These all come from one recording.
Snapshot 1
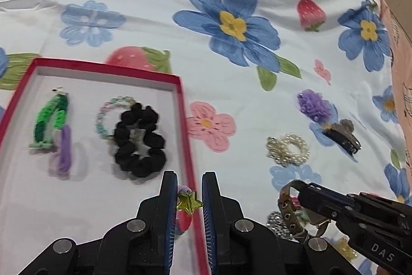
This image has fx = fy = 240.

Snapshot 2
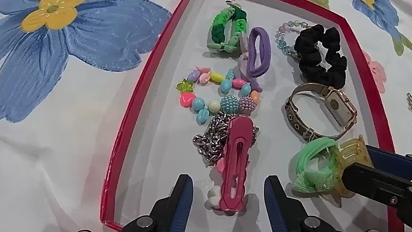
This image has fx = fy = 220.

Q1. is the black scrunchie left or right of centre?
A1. Right

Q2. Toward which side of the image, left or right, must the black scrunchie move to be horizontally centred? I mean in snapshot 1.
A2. Right

